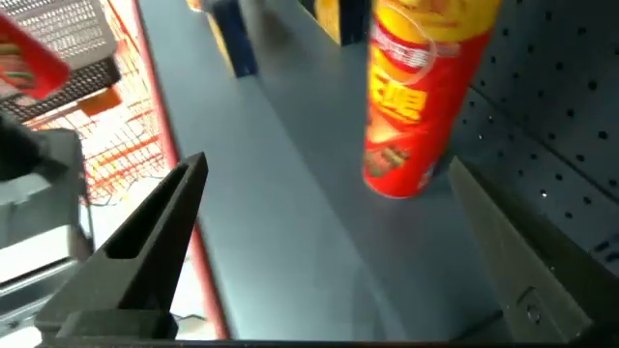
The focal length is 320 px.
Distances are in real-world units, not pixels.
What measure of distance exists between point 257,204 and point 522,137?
0.254 meters

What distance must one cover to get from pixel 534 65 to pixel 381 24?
139 millimetres

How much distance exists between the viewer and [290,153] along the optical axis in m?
0.371

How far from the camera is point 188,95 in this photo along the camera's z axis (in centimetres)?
44.7

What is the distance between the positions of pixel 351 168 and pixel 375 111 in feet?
0.384

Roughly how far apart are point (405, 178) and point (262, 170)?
0.158 m

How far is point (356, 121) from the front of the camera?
390 millimetres

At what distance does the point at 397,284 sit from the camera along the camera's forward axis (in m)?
0.275

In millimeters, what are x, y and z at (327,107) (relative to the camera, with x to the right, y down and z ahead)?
(23, -82, 408)

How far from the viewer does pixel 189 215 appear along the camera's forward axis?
0.340ft

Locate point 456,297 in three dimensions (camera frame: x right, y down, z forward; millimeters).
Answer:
(123, 105, 265)

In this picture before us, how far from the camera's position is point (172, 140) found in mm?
399

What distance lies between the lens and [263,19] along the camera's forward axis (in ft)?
1.722

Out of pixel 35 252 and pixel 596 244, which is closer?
pixel 596 244

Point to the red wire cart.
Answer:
(87,145)

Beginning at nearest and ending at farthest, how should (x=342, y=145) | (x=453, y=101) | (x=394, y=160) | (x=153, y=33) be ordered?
(x=453, y=101), (x=394, y=160), (x=342, y=145), (x=153, y=33)

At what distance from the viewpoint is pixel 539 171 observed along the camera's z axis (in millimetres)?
273

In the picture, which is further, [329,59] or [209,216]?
[329,59]
